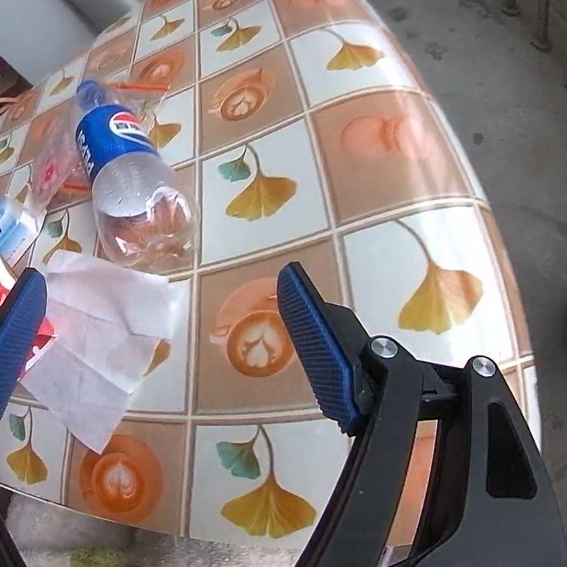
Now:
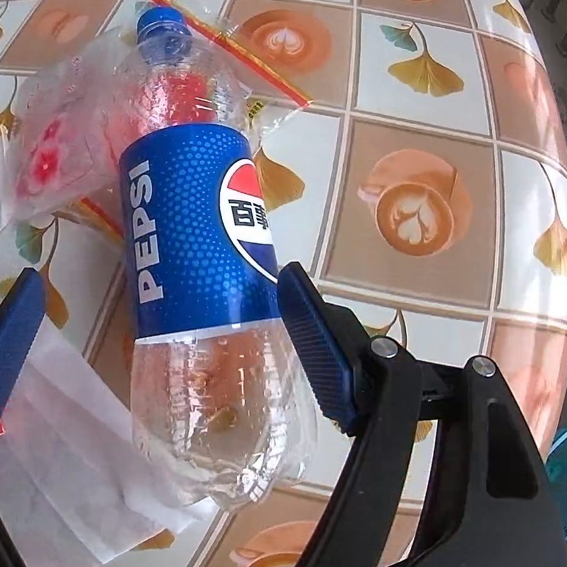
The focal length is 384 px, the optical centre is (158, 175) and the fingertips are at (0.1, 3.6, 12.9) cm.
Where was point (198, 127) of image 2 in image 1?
[100, 108]
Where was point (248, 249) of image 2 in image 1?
[126, 135]
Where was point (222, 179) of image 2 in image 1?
[109, 119]
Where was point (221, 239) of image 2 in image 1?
[113, 136]
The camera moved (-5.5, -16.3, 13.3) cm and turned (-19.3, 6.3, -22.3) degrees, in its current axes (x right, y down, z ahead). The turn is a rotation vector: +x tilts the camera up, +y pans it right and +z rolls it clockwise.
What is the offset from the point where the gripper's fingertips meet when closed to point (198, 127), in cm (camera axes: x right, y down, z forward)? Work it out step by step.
Same point in image 1: (100, 108)
Lens distortion: small
With the camera's turn undone = (100, 108) rotated by (19.3, -6.3, 22.3) degrees = (108, -69)
Disparity in y = -69 - 127 = -196 px
Pixels from centre = -69 - 175 = -244 px
Depth = (focal length * move down - pixels from centre * move ahead) / disparity = (384 * (-16.3) - (-244) * 13.3) / (-196) = (-6259.2 - (-3245.2)) / (-196) = -3014 / (-196) = 15.4 cm
Right of the camera = (x - centre x) * depth / focal length = (198 - 158) * 15.4 / 384 = 1.6 cm
Down from the camera = (y - centre y) * depth / focal length = (127 - 175) * 15.4 / 384 = -1.9 cm
Offset = (right, down, depth) - fingertips = (1.6, -1.9, 15.4) - (0.1, 3.6, 12.9) = (1.5, -5.5, 2.5) cm
Would the fingertips close on that exact spot? no
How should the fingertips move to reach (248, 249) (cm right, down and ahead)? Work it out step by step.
Same point in image 1: (126, 135)
Lens distortion: small
With the camera's turn undone = (126, 135) rotated by (19.3, -6.3, 22.3) degrees = (125, -24)
Disparity in y = -24 - 249 = -273 px
Pixels from centre = -24 - 175 = -199 px
Depth = (focal length * move down - pixels from centre * move ahead) / disparity = (384 * (-16.3) - (-199) * 13.3) / (-273) = (-6259.2 - (-2646.7)) / (-273) = -3612.5 / (-273) = 13.2 cm
Right of the camera = (x - centre x) * depth / focal length = (248 - 158) * 13.2 / 384 = 3.1 cm
Down from the camera = (y - centre y) * depth / focal length = (249 - 175) * 13.2 / 384 = 2.5 cm
Offset = (right, down, depth) - fingertips = (3.1, 2.5, 13.2) - (0.1, 3.6, 12.9) = (3.0, -1.1, 0.3) cm
Would the fingertips close on that exact spot? maybe
